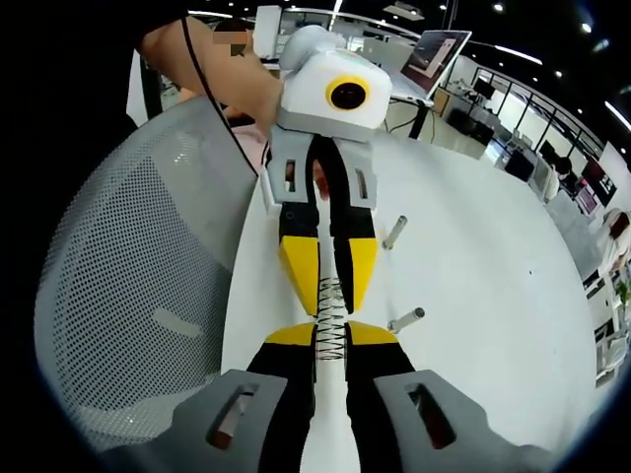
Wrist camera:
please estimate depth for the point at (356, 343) 8.4 centimetres.
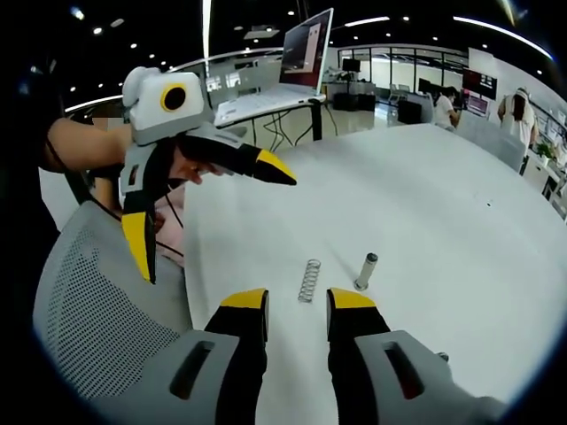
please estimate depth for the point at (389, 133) 59.0 centimetres.
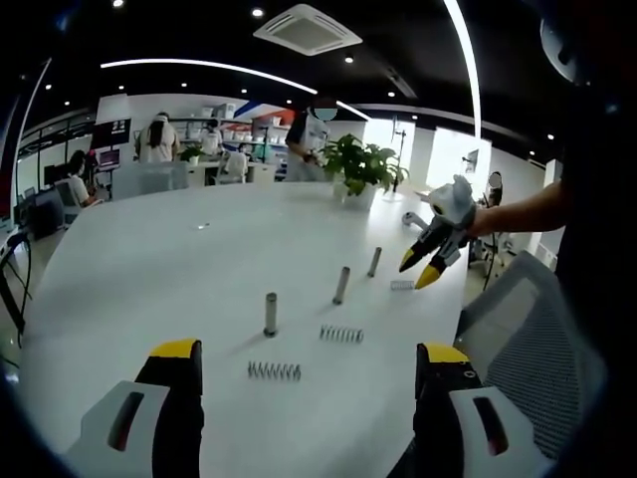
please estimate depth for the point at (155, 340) 17.3 centimetres.
